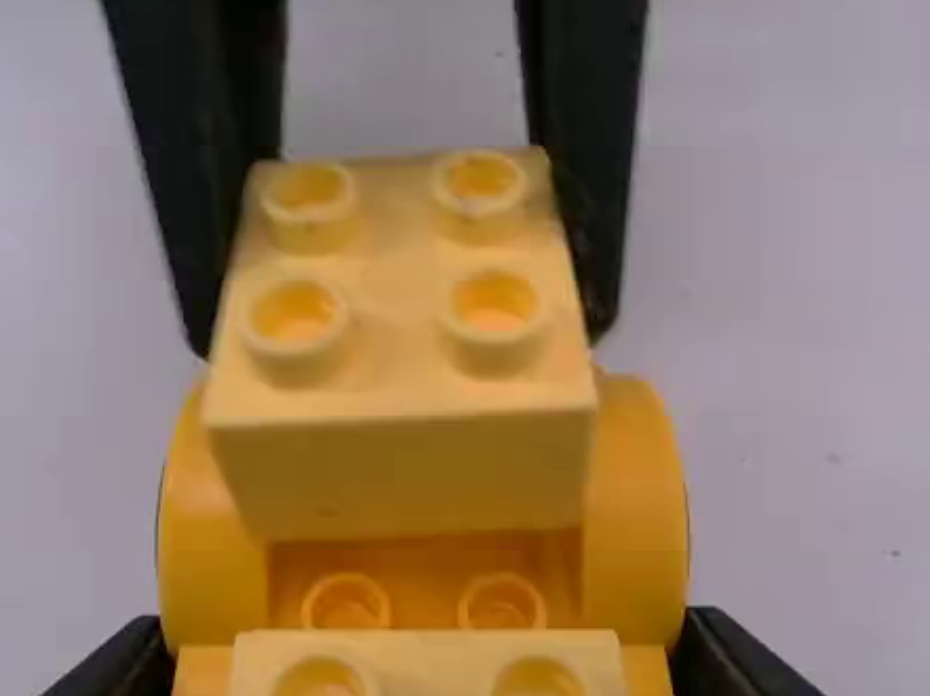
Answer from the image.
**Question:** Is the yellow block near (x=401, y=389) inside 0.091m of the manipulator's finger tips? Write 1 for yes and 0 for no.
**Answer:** 1

